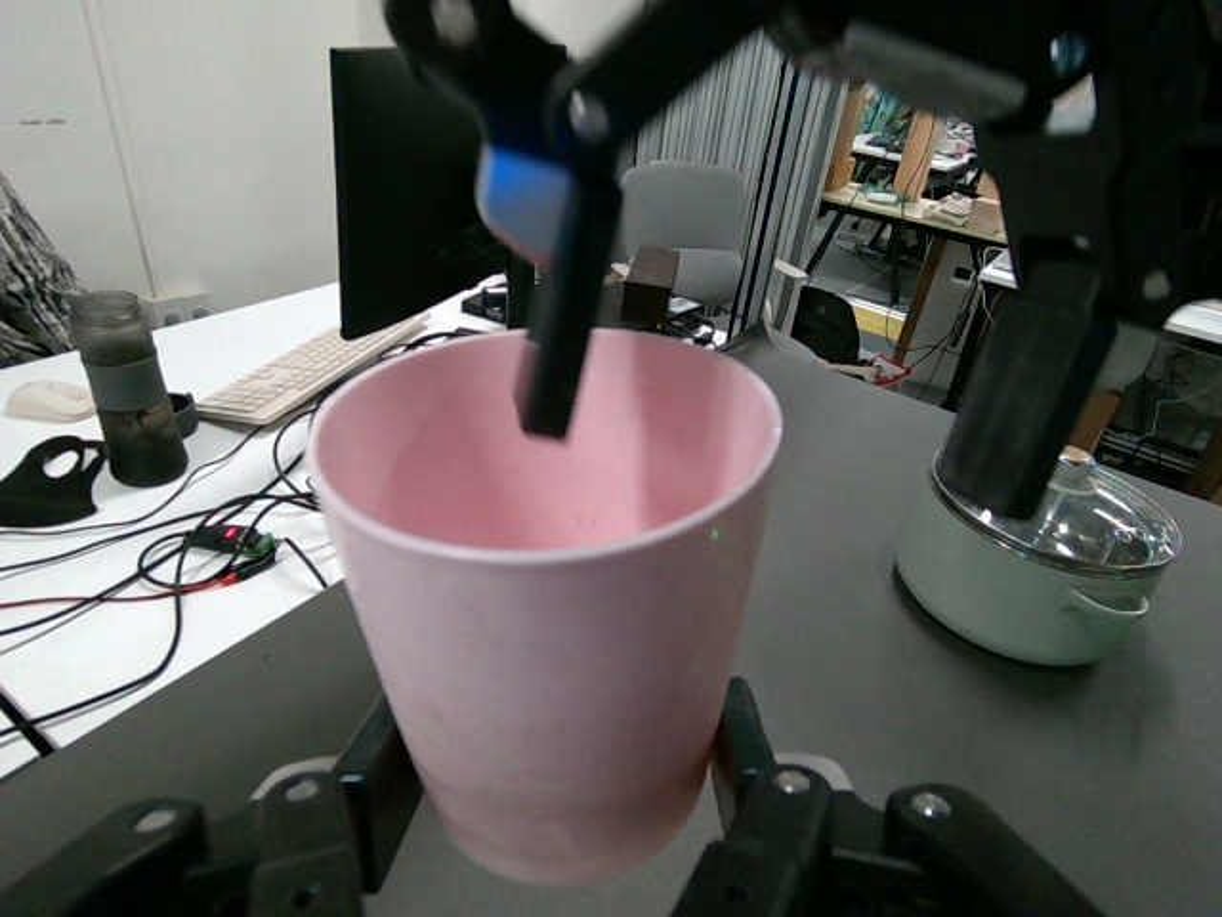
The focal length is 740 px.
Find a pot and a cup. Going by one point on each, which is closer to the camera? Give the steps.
Pot: at (1051, 587), depth ≈ 67.2 cm
Cup: at (548, 587), depth ≈ 8.2 cm
Depths: 8.2 < 67.2
Closer to the camera: cup
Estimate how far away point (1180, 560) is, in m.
0.94
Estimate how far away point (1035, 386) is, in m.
0.16
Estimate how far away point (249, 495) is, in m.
0.84
